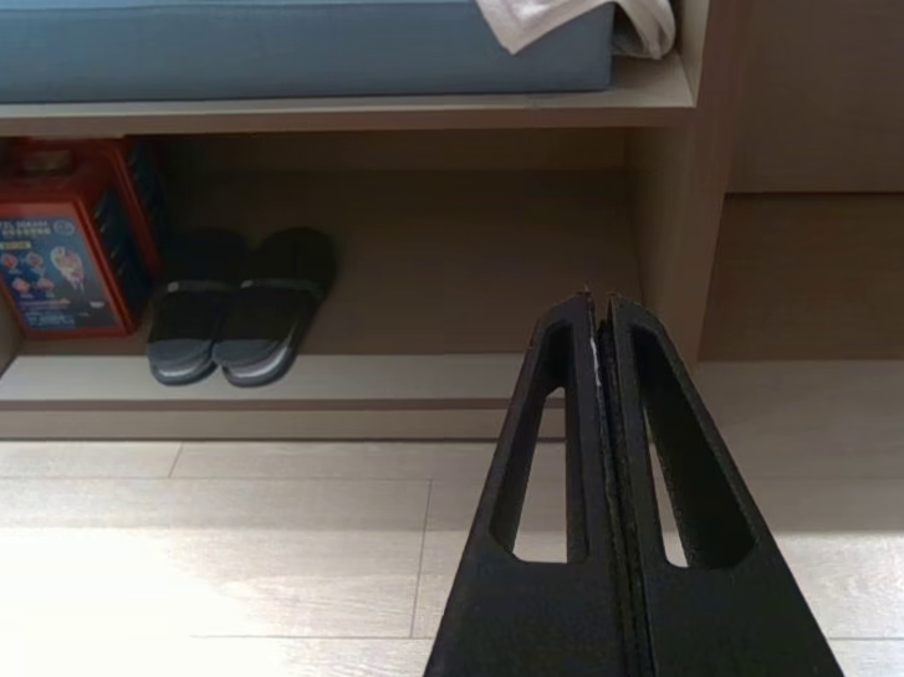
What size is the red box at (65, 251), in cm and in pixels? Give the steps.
Physical span ≈ 20.5 cm
Edge pixels: (26, 173), (107, 335)
Span in pixels = sqrt((107 - 26)^2 + (335 - 173)^2) = 181 px
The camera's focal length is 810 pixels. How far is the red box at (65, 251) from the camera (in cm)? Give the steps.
Distance from the camera = focal length * physical span / span in pixels = 810 * 20.5 / 181 = 91.7 cm
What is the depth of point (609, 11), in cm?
65.8
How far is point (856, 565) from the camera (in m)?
0.842
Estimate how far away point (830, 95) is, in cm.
121.4
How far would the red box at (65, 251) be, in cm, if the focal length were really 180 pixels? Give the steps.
Distance from the camera = focal length * physical span / span in pixels = 180 * 20.5 / 181 = 20.4 cm
